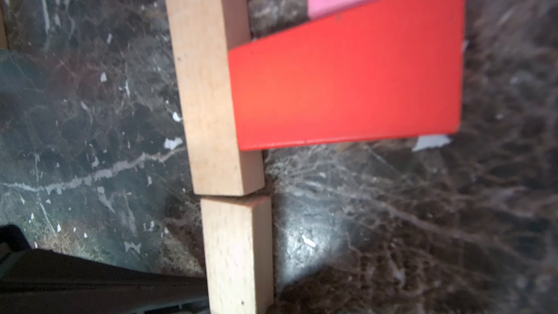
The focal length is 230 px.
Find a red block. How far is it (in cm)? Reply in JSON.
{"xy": [355, 76], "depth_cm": 5.8}
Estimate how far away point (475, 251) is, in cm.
6.5
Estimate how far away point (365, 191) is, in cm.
7.6
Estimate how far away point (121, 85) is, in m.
0.123
